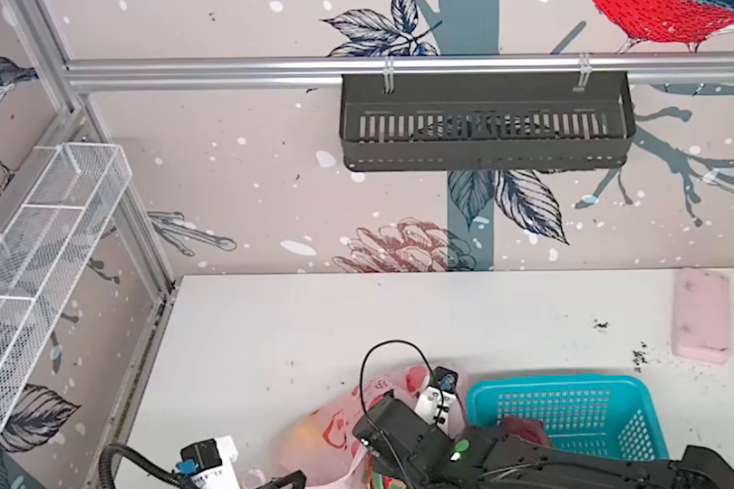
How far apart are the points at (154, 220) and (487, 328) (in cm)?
63.5
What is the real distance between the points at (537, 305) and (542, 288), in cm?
5.0
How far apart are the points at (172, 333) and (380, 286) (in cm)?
38.2
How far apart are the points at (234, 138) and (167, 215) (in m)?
0.220
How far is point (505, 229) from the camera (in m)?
1.230
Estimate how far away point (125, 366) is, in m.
1.186
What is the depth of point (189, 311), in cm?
121.7
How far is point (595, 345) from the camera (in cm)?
115.4
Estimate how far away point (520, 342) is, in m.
1.153
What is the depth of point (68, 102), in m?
0.978
